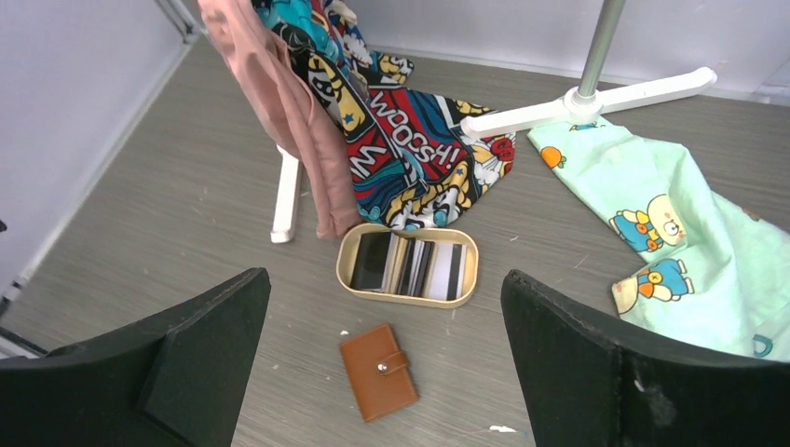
(1) does the gripper need to shift right to line up with the beige tray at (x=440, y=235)
Solution: Yes.
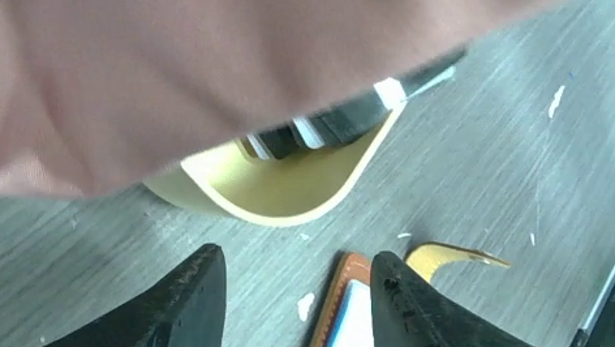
(2) does the gripper need to shift right to line up with the oval beige tray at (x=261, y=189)
Solution: No.
